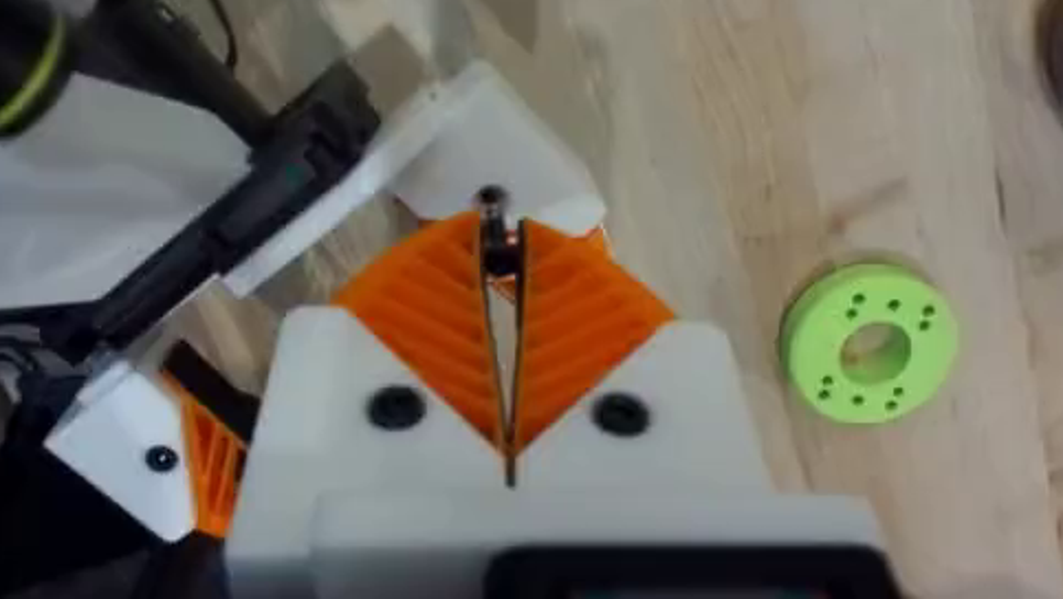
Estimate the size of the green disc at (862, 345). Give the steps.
Real size ≈ 8.5 cm
Opposite edges: (793, 380), (945, 304)
Apparent size = √((945 - 793)² + (380 - 304)²) = 170 px
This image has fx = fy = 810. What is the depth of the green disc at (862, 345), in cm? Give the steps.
Depth = focal length · real size / apparent size = 810 · 8.5 / 170 = 40.5 cm
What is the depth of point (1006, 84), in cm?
39.8
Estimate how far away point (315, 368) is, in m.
0.14
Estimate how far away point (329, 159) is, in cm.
20.2
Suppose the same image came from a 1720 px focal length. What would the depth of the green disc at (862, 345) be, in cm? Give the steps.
Depth = focal length · real size / apparent size = 1720 · 8.5 / 170 = 86.0 cm
